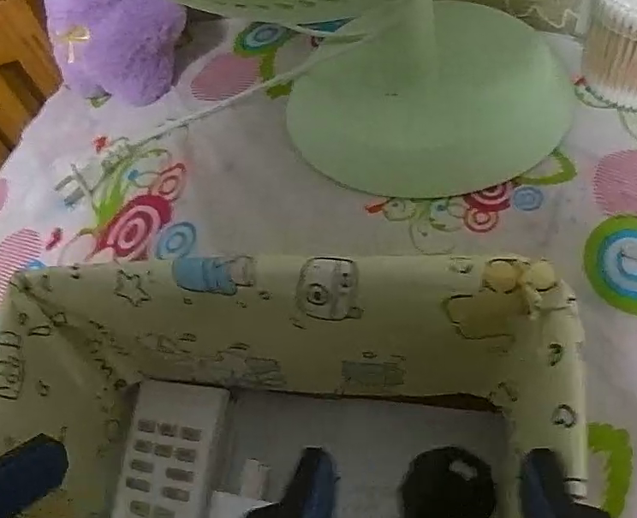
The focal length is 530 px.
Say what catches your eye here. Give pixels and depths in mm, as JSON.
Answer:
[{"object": "remote", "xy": [169, 465], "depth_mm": 197}, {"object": "box", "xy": [276, 276], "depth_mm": 147}, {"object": "black-headed key", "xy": [452, 503], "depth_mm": 150}]

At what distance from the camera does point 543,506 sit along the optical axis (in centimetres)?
8.6

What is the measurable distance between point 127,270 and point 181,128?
8.59 inches

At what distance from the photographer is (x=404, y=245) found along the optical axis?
258 mm

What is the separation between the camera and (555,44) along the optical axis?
317mm

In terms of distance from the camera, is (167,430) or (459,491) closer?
(459,491)

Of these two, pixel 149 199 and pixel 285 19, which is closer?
pixel 285 19

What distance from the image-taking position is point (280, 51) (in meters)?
0.376

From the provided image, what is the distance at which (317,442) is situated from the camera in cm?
20.9

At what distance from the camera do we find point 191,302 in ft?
0.526

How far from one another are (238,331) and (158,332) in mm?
31

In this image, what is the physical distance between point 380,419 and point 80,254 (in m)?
0.223

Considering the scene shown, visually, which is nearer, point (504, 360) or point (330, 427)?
point (504, 360)

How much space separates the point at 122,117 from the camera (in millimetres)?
388

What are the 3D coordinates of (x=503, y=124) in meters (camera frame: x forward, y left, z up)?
(0.266, -0.096, 0.075)

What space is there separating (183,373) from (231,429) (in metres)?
0.032

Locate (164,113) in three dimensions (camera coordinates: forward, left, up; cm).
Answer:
(37.2, 11.7, 10.9)

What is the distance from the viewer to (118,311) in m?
0.174
